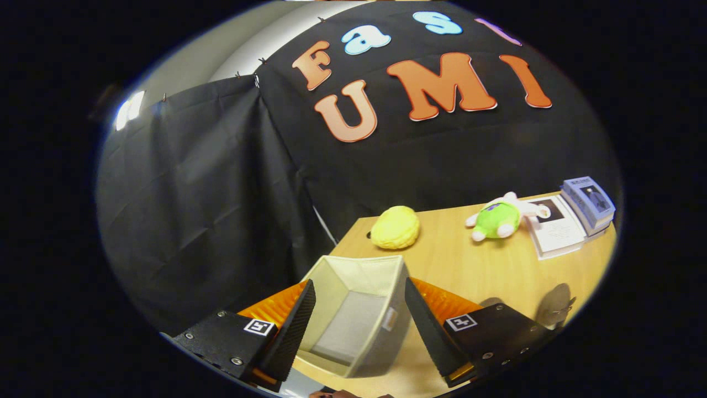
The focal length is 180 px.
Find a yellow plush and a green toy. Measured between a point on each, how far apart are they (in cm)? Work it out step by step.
Yellow plush: at (394, 226), depth ≈ 52.9 cm
Green toy: at (497, 220), depth ≈ 35.0 cm
Offset across the image ≈ 23.6 cm
Depth offset = 52.9 − 35.0 = 17.9 cm
Straight-line distance = √(offset across the image² + depth offset²) = √(23.6² + 17.9²) = 29.6 cm
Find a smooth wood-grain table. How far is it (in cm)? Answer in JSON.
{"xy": [486, 271], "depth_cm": 33.0}
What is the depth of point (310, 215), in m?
0.99
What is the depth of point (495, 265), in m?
0.33
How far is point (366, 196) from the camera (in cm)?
94.5
